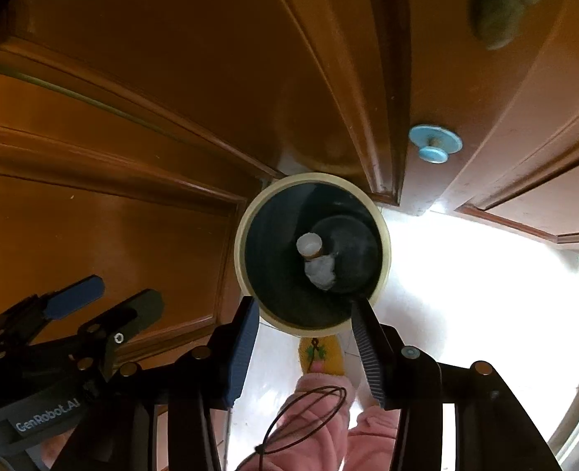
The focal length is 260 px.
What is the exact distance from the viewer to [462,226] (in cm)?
44.4

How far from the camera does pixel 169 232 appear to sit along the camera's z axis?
0.383 m

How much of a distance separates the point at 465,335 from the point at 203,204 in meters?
0.594

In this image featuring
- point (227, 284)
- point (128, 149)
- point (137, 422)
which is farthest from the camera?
point (227, 284)

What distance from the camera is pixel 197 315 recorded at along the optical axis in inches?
18.82

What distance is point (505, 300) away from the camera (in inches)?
15.85

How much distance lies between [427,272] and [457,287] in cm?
7.8

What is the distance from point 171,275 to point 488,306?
0.628 meters

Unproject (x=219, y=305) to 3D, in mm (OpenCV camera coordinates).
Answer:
(-152, 151, 535)

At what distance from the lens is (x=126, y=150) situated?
267mm

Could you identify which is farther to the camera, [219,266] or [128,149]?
[219,266]

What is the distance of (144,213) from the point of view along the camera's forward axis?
0.328m

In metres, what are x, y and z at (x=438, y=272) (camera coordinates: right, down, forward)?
(0.302, 0.075, 0.459)

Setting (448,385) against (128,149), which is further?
(128,149)

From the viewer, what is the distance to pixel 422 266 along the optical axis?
0.472 meters

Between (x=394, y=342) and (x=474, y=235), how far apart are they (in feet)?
1.621

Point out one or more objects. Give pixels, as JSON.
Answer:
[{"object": "crumpled white paper", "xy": [321, 274]}, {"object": "paper cup", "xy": [309, 244]}, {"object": "blue round knob", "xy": [435, 146]}]

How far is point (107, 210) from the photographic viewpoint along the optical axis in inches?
10.61
